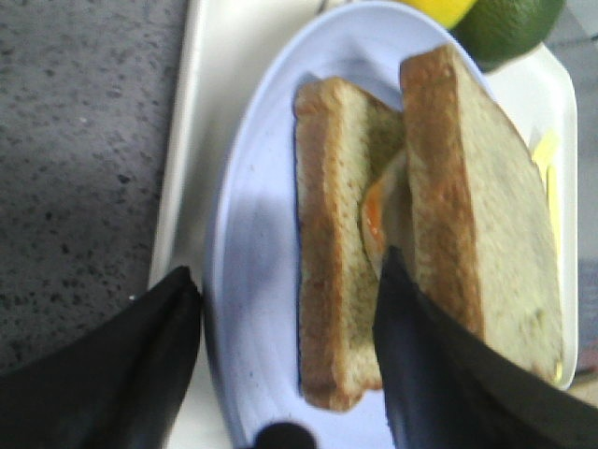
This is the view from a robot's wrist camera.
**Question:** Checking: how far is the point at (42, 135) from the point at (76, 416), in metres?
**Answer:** approx. 0.091 metres

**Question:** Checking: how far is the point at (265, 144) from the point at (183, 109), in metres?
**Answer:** approx. 0.030 metres

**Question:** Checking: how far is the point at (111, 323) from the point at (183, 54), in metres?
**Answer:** approx. 0.094 metres

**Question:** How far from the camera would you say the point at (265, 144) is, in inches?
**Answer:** approx. 6.3 inches

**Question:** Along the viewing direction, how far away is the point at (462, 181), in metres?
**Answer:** approx. 0.146 metres

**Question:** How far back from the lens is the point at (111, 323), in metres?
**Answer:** approx. 0.087 metres

